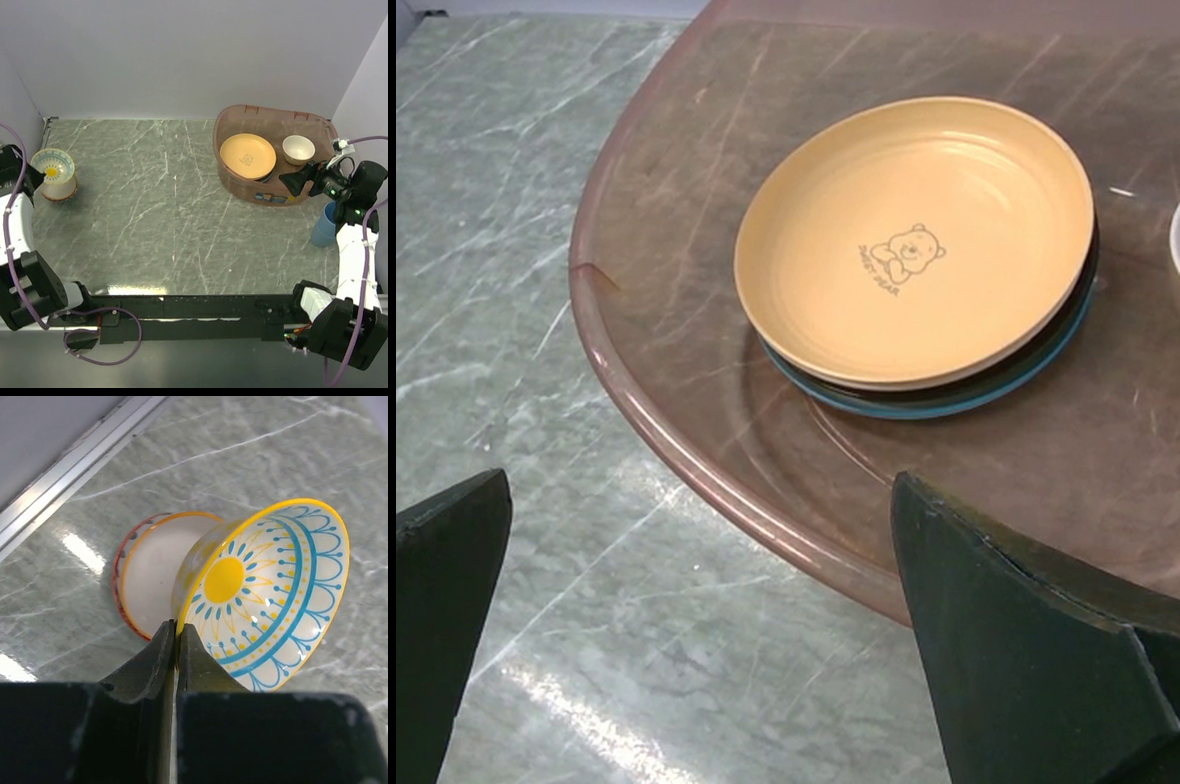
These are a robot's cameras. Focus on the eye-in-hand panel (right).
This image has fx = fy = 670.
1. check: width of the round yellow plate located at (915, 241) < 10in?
yes
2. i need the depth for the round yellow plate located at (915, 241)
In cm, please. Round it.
about 40cm
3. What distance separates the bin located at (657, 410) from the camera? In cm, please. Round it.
about 27cm
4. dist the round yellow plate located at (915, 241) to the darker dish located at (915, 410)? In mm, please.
about 107mm
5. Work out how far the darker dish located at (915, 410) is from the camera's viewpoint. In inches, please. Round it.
about 14in
